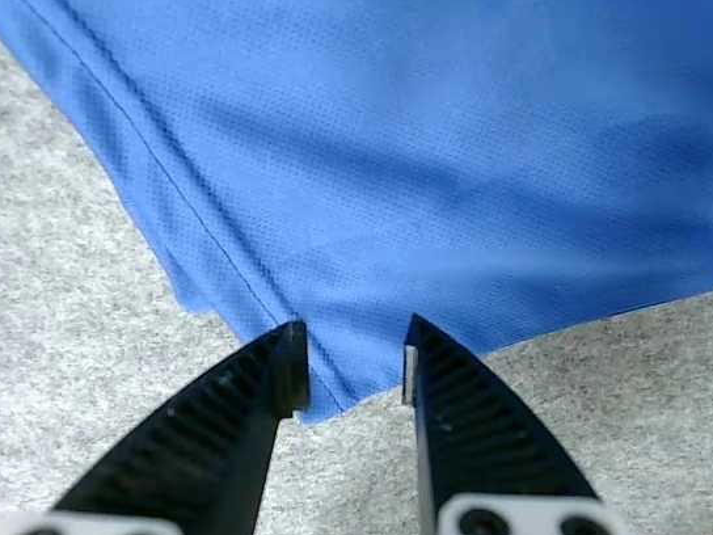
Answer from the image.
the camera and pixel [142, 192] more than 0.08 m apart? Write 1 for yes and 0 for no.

1

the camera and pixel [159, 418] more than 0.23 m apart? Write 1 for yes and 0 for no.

0

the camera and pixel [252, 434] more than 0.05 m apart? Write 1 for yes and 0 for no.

1

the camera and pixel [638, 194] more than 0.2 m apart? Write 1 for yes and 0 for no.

0

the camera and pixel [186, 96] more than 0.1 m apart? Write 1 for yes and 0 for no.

1

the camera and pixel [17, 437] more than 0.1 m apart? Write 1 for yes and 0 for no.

1

